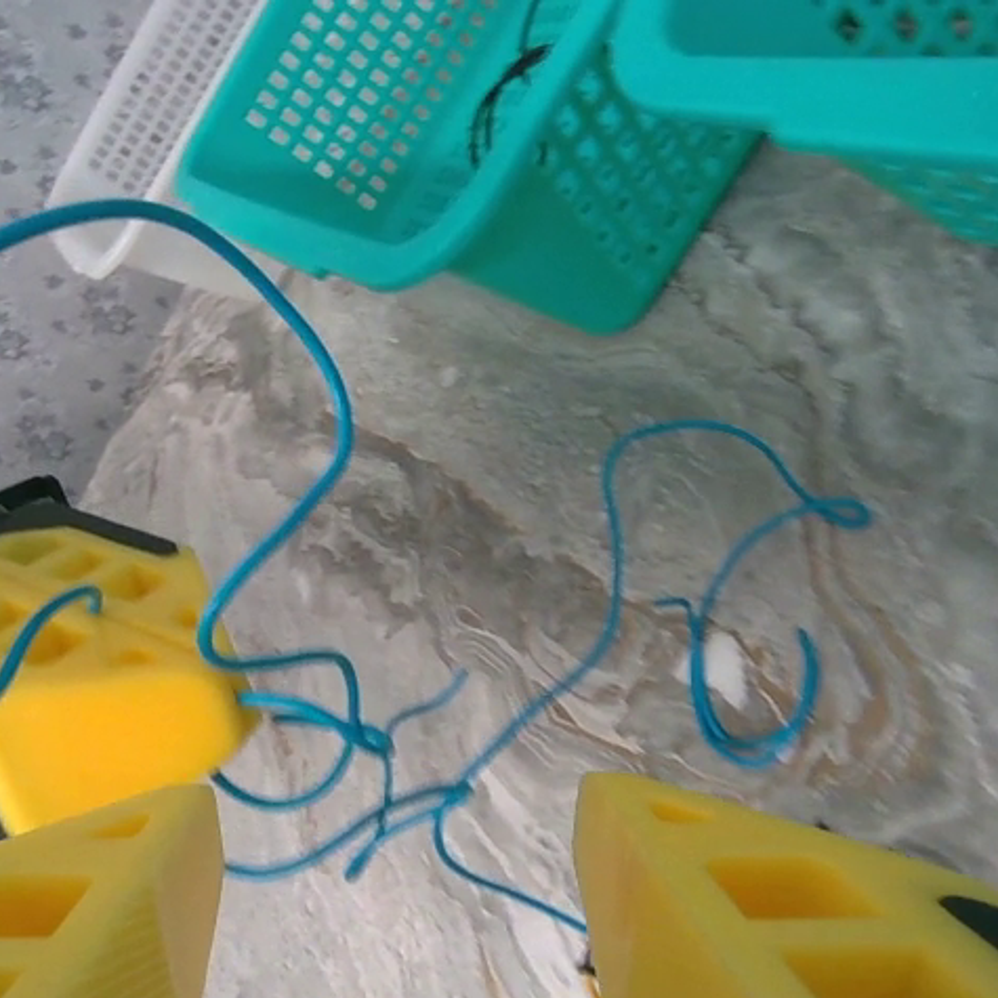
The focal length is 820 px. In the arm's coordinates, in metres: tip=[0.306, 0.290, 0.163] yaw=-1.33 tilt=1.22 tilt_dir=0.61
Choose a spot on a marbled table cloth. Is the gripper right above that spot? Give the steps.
Marbled table cloth: at (885, 347)
Spot straight below the gripper: (865, 936)
Error right in the image ≈ 0.054 m
Error up in the image ≈ 0.137 m
Image right, in the arm's axes = (cos(yaw), sin(yaw)) = (cos(-1.33), sin(-1.33)) = (0.238, -0.971)
Image up, in the arm's axes = (-sin(yaw), cos(yaw)) = (0.971, 0.238)
Move = error right × image right + error up × image up = 0.054 × (0.238, -0.971) + 0.137 × (0.971, 0.238) = (0.146, -0.020) m
Target = tip + move = (0.306, 0.290) + (0.146, -0.020) = (0.452, 0.270) m
Length of the move = √(0.146² + (-0.020)²) = 0.147 m
Lined up (within 0.02 m)? 0.147 ≥ 0.02, so no
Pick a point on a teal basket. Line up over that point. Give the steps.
Teal basket: at (372, 146)
Spot straight below the gripper: (865, 936)
Error right in the image ≈ -0.101 m
Error up in the image ≈ 0.371 m
Image right, in the arm's axes = (cos(yaw), sin(yaw)) = (cos(-1.33), sin(-1.33)) = (0.238, -0.971)
Image up, in the arm's axes = (-sin(yaw), cos(yaw)) = (0.971, 0.238)
Move = error right × image right + error up × image up = -0.101 × (0.238, -0.971) + 0.371 × (0.971, 0.238) = (0.336, 0.186) m
Target = tip + move = (0.306, 0.290) + (0.336, 0.186) = (0.642, 0.476) m
Length of the move = √(0.336² + 0.186²) = 0.384 m
Already lined up (within 0.02 m)? 0.384 ≥ 0.02, so no
